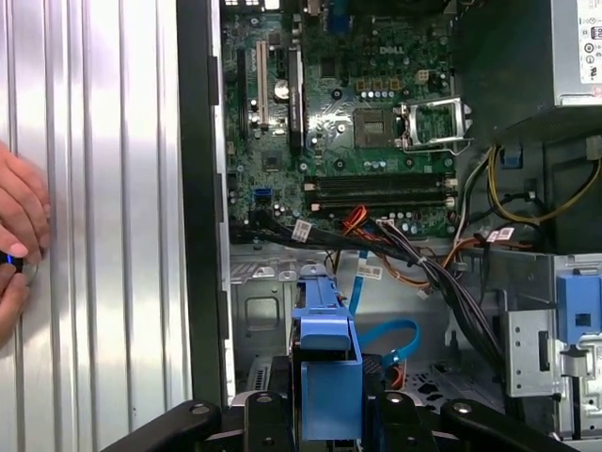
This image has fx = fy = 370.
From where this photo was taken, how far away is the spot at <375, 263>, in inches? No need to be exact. Looks like 14 inches.
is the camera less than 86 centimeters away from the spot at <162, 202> yes
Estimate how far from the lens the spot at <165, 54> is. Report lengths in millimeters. Roughly 407 millimeters from the viewpoint.
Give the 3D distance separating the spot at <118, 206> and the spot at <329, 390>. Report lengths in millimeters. Estimated: 356 millimeters.
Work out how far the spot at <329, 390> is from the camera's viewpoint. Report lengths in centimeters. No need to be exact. Roughly 13 centimeters from the viewpoint.
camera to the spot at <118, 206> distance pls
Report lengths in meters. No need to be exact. Looks like 0.40 meters.
